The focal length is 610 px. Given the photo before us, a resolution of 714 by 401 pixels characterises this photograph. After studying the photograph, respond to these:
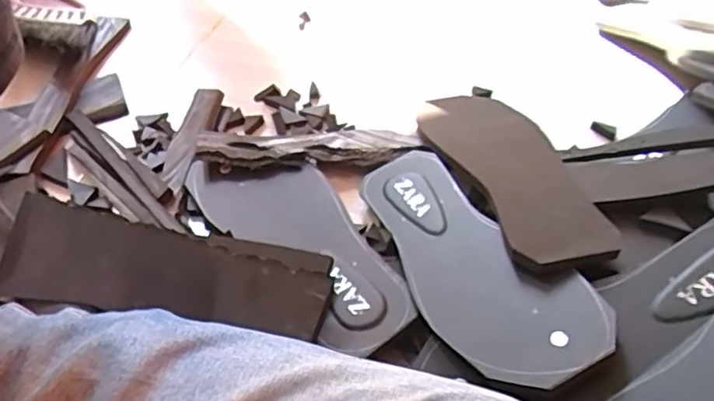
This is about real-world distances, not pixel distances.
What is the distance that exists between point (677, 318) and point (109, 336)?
1.128 feet

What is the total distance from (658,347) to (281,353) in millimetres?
232

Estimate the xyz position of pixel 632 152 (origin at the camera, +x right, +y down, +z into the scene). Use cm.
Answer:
(22.6, -3.9, 49.7)

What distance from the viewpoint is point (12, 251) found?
1.592 ft

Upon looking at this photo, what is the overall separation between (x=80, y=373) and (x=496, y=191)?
0.316 metres

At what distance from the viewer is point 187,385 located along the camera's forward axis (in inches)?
12.21

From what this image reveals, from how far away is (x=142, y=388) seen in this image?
307mm

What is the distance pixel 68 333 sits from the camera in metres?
0.340

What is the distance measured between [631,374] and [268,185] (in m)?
0.322

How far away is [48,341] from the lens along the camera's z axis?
0.331 m

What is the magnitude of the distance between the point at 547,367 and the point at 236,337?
18.9 centimetres

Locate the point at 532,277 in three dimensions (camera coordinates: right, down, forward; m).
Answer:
(0.122, 0.054, 0.421)

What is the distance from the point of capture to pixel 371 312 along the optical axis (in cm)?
43.9

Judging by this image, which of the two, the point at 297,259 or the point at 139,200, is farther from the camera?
the point at 139,200

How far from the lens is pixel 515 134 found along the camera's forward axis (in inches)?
21.60

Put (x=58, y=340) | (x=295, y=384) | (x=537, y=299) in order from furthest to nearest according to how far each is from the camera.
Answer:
1. (x=537, y=299)
2. (x=58, y=340)
3. (x=295, y=384)

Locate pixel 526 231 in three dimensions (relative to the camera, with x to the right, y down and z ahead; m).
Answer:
(0.122, 0.023, 0.436)

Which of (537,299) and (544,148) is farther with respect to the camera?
(544,148)

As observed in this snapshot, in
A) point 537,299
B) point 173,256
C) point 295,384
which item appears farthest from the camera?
point 173,256

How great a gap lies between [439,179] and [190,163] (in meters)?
0.227

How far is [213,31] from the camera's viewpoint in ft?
2.405

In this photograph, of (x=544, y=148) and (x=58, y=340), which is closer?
(x=58, y=340)

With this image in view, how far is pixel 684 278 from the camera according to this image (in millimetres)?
394
